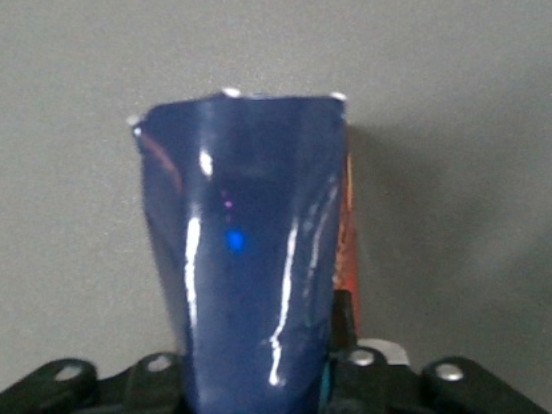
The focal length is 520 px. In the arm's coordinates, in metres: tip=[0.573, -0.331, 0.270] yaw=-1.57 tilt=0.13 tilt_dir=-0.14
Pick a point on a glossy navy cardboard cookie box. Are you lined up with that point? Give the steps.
Glossy navy cardboard cookie box: at (245, 245)
Spot straight below the gripper: (279, 309)
Error right in the image ≈ -0.003 m
Error up in the image ≈ 0.035 m
Image right, in the arm's axes = (cos(yaw), sin(yaw)) = (cos(-1.57), sin(-1.57)) = (0.001, -1.000)
Image up, in the arm's axes = (-sin(yaw), cos(yaw)) = (1.000, 0.001)
Move = error right * image right + error up * image up = -0.003 * (0.001, -1.000) + 0.035 * (1.000, 0.001) = (0.035, 0.003) m
New position = tip + move = (0.573, -0.331) + (0.035, 0.003) = (0.608, -0.328) m
Distance to move = sqrt(0.035^2 + 0.003^2) = 0.035 m
Lined up (within 0.02 m)? 0.035 >= 0.02, so no
